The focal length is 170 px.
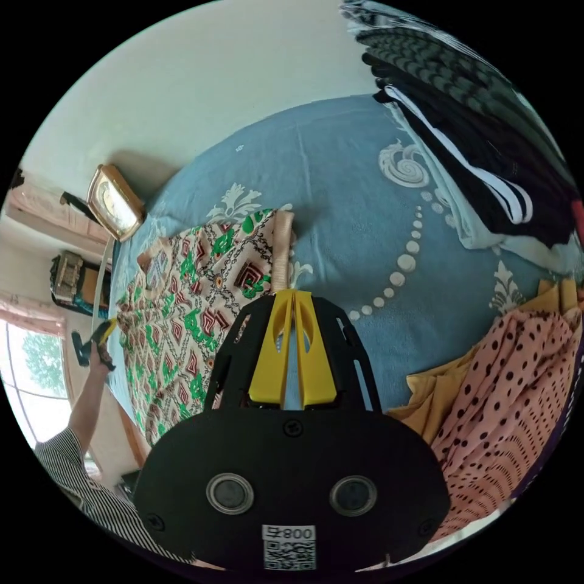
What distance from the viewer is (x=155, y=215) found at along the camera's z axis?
412 millimetres

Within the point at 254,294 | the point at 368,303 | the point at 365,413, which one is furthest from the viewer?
the point at 254,294

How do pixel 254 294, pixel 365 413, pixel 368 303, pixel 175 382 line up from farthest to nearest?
pixel 175 382
pixel 254 294
pixel 368 303
pixel 365 413

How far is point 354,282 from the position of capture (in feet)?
0.539

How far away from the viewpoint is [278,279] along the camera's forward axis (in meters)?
0.192

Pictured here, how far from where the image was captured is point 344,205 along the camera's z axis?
18.2cm

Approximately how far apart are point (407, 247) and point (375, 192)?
7.9 centimetres

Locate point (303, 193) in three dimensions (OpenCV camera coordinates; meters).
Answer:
(0.012, -0.140, 0.206)

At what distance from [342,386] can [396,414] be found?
9.3 centimetres

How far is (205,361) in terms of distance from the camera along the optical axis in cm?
22.2

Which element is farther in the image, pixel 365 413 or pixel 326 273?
pixel 326 273

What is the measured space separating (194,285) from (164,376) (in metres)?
0.214

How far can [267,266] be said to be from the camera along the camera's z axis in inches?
7.80

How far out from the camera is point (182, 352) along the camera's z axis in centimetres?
24.9

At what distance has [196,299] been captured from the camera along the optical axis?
24.4cm

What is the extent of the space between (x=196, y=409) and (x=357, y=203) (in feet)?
1.255

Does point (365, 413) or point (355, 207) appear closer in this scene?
point (365, 413)

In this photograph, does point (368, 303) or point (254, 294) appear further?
point (254, 294)

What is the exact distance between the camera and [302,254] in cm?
19.2

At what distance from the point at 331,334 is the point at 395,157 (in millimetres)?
256

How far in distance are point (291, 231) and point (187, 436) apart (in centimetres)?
21.0

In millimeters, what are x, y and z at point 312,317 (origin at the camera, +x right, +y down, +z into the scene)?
(10, 11, 94)

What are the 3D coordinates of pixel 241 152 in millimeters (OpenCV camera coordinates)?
(-115, -317, 284)
